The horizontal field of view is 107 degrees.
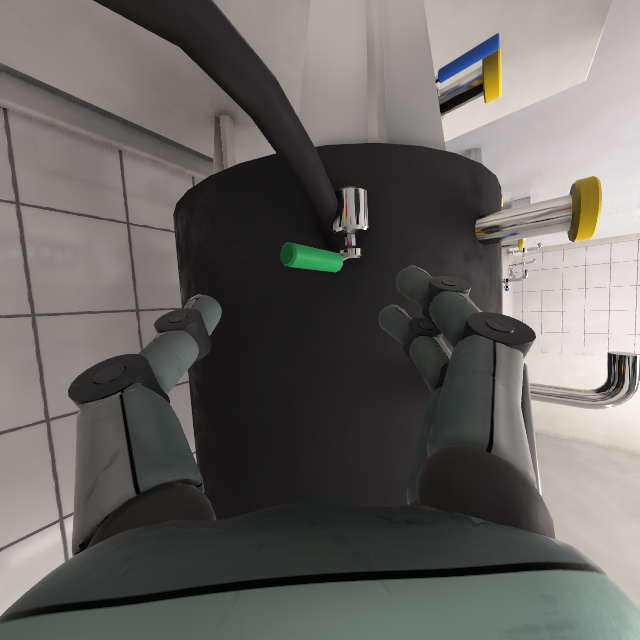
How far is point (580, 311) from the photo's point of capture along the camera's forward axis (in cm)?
330.6

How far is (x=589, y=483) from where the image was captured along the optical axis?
8.829ft

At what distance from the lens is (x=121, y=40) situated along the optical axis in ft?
1.455

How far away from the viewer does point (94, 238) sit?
0.776 m

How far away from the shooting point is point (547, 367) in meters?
3.578

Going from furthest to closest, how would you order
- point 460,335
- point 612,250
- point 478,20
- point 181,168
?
1. point 612,250
2. point 181,168
3. point 478,20
4. point 460,335

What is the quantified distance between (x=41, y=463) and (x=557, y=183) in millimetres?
2748

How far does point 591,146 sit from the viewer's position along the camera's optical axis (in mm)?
1102

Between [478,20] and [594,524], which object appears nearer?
[478,20]

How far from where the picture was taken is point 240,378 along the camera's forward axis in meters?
0.282

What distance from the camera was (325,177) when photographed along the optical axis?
173mm

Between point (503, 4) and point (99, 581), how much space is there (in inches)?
31.54

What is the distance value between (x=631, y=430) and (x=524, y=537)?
5350 mm

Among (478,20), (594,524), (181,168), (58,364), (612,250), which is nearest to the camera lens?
(478,20)

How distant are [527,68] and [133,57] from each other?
0.866 m

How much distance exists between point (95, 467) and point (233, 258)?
0.250m

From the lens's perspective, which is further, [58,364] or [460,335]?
[58,364]

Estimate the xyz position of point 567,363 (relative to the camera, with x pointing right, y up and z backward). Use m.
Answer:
(3.642, -0.640, -3.438)

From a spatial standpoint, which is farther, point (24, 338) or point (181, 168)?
point (181, 168)

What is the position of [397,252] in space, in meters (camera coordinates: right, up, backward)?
(0.081, 0.071, -0.245)

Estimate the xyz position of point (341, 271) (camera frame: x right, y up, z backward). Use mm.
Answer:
(22, 50, -242)

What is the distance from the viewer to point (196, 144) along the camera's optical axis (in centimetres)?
73.2

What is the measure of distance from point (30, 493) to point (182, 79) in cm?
117.4
